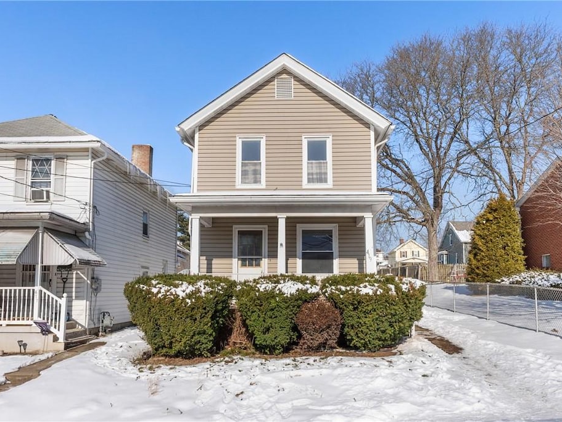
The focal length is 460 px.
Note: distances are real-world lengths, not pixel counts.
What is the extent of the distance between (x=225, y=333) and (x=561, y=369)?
6.49 metres

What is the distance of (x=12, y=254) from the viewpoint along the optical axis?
11071 millimetres

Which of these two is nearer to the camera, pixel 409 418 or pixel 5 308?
pixel 409 418

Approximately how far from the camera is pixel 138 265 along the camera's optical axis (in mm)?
18017

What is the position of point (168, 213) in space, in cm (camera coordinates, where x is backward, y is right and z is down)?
(-2234, -541, 12)

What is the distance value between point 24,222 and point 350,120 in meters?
9.36

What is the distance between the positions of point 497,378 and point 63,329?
961 centimetres

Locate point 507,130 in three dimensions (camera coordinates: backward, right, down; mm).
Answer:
(-26716, 13070, -4629)

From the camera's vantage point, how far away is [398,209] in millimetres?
29436

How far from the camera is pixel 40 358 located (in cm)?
1037

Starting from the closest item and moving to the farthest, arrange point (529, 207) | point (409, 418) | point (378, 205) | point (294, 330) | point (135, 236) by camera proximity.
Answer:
1. point (409, 418)
2. point (294, 330)
3. point (378, 205)
4. point (135, 236)
5. point (529, 207)

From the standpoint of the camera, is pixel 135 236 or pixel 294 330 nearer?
pixel 294 330

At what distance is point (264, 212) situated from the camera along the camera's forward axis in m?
12.4

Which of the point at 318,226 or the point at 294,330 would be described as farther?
the point at 318,226

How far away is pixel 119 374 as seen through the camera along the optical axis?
8.58 metres

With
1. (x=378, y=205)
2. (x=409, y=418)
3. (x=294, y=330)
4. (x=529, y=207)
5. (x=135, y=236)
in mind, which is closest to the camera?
(x=409, y=418)

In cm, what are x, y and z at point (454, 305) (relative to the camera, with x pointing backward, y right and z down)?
(-1539, 576, 314)

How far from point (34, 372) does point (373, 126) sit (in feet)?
34.5

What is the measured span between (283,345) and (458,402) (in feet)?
12.6

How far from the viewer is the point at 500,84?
88.6ft

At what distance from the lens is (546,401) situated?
6670 mm

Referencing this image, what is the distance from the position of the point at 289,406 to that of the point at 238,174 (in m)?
8.09

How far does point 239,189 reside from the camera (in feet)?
44.0
